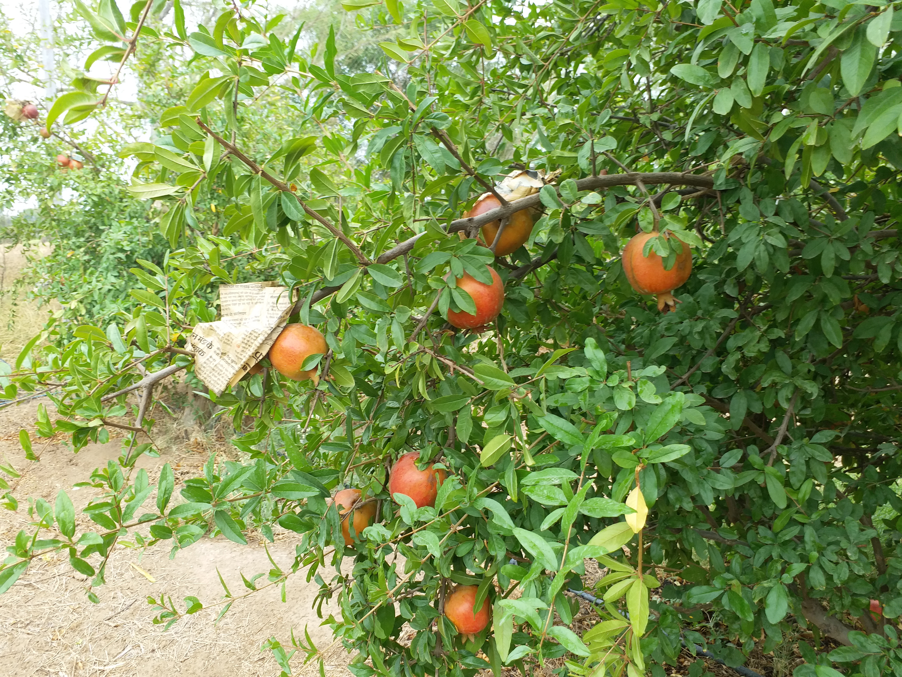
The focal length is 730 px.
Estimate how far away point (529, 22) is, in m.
1.316
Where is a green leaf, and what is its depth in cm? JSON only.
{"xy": [857, 62], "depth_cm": 64.4}
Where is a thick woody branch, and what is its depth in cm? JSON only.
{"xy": [533, 200], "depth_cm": 90.2}
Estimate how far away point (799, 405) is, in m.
1.014
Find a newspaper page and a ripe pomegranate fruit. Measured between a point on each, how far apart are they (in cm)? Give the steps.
Newspaper page: pixel (239, 332), depth ≈ 83.8 cm
Ripe pomegranate fruit: pixel (655, 270), depth ≈ 90.0 cm
Offset across the image ≈ 50.2 cm
Depth offset = 90.0 - 83.8 = 6.2 cm
Total distance = sqrt(offset across the image^2 + depth offset^2) = sqrt(50.2^2 + 6.2^2) = 50.6 cm
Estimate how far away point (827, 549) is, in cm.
91.4
